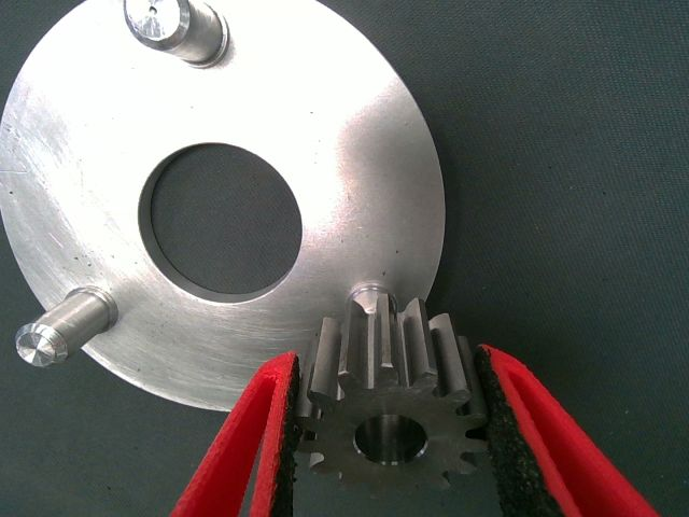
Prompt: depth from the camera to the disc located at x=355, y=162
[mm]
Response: 122 millimetres.

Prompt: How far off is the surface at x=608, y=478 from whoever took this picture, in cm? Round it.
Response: The depth is 6 centimetres.

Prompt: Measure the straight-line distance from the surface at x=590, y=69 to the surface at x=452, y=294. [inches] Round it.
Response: That's roughly 3 inches.

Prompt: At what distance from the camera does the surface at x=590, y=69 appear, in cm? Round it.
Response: About 12 centimetres from the camera.

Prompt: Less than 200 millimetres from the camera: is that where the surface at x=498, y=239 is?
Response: yes

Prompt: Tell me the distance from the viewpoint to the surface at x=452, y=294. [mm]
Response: Roughly 141 millimetres.

